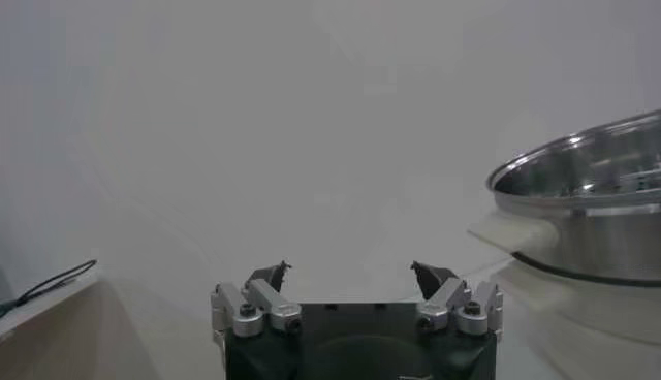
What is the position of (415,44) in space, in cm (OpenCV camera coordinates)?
(14.6, -25.6, 59.2)

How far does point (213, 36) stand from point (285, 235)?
0.374 meters

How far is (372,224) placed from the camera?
647 mm

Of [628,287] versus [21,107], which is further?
[21,107]

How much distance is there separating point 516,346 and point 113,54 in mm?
771

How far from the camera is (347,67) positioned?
595 millimetres

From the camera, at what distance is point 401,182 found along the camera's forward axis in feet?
2.082

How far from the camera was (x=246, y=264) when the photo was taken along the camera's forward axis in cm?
65.4

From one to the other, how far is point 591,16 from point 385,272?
0.588m

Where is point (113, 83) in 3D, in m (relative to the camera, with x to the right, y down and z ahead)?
(-0.383, -0.189, 0.588)

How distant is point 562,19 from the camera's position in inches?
23.28

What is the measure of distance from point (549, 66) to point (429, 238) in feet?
1.241

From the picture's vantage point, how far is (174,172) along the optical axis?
619 mm

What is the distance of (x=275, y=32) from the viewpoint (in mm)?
580

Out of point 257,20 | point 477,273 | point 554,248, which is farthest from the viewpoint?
point 477,273

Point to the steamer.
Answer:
[589, 195]

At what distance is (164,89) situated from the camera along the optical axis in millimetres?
592

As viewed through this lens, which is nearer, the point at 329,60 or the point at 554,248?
the point at 554,248
